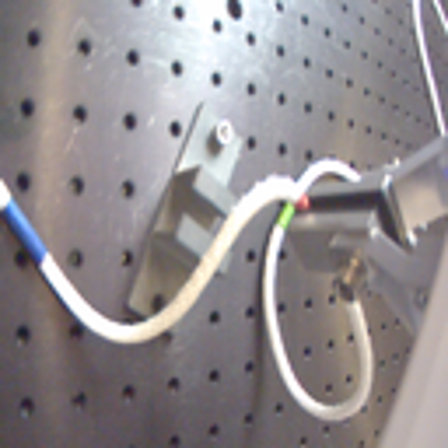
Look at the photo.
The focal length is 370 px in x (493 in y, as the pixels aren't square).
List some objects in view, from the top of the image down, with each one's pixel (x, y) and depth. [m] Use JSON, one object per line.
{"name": "silver screw", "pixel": [222, 131], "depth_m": 0.190}
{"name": "white cable", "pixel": [274, 187], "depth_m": 0.122}
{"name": "gray metal bracket", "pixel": [197, 197], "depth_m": 0.159}

